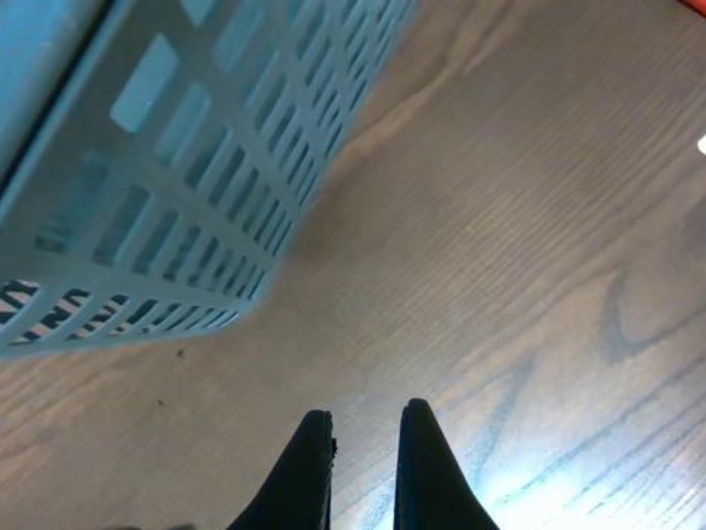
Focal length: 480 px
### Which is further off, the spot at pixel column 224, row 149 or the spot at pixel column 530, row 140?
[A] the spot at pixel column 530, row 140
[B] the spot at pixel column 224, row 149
[A] the spot at pixel column 530, row 140

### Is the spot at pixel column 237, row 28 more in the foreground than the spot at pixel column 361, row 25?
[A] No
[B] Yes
[B] Yes

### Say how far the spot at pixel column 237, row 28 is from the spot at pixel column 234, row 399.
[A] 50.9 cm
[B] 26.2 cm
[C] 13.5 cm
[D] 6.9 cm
[B] 26.2 cm

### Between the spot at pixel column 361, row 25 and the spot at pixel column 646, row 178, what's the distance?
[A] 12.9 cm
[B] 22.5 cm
[B] 22.5 cm

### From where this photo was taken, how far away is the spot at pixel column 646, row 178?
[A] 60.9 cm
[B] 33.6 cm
[B] 33.6 cm

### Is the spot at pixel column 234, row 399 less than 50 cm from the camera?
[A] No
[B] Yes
[B] Yes

